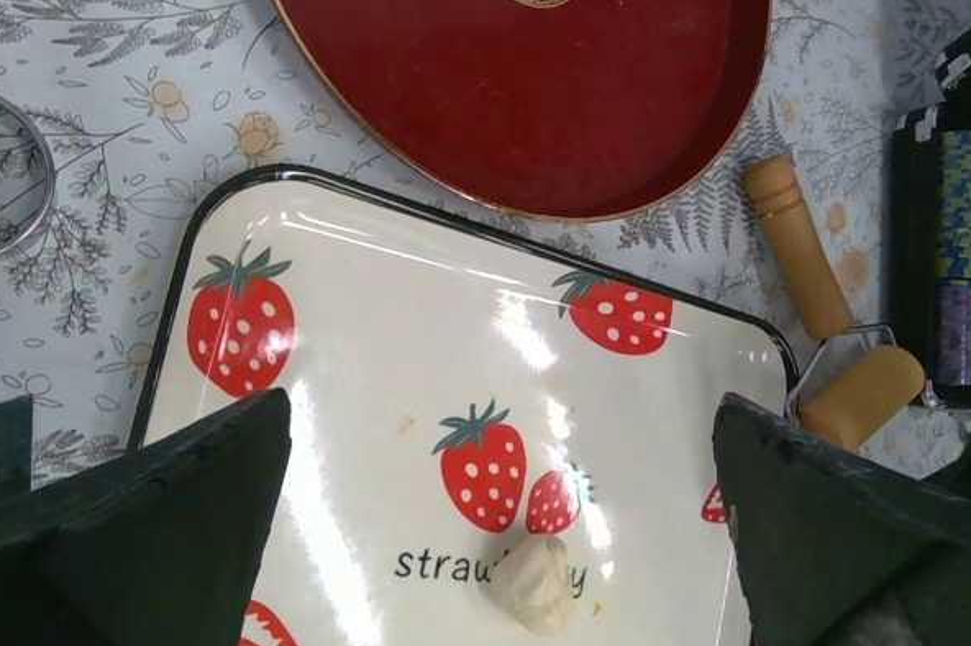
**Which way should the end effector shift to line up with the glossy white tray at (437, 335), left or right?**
left

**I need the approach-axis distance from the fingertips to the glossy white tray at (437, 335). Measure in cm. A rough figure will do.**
~13 centimeters

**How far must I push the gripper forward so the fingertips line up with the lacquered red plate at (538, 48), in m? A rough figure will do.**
~0.26 meters

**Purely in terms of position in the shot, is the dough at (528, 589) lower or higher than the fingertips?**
lower

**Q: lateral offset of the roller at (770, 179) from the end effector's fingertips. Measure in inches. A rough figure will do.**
right by 6 inches

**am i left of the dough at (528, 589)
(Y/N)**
Y

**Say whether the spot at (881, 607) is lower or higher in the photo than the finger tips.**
lower

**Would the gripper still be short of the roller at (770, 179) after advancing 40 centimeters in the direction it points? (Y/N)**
N

